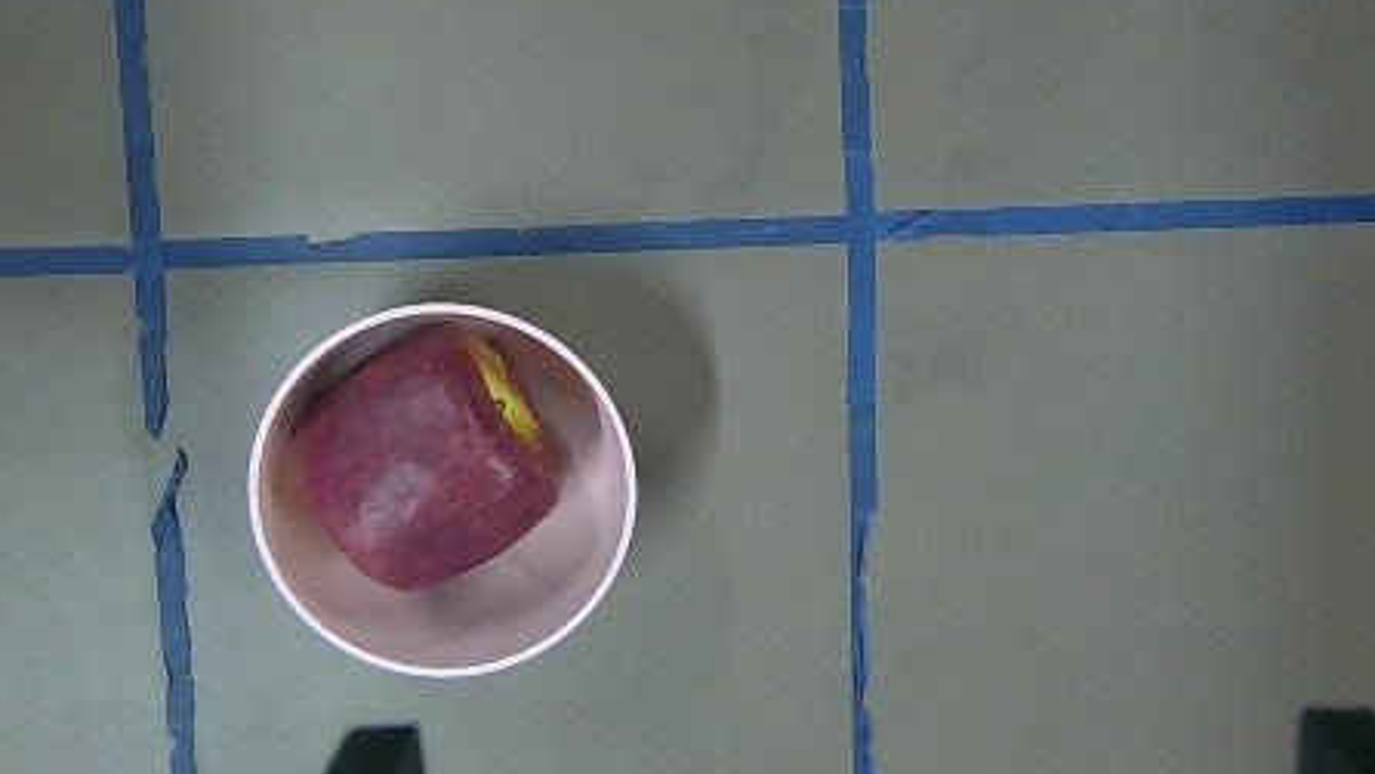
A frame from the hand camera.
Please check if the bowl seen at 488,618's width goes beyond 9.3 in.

No

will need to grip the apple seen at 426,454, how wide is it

Approx. 7.6 cm

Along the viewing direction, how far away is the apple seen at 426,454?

Approx. 45.5 cm

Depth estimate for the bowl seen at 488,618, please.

Approx. 47.7 cm

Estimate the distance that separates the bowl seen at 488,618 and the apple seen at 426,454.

Approx. 6.4 cm

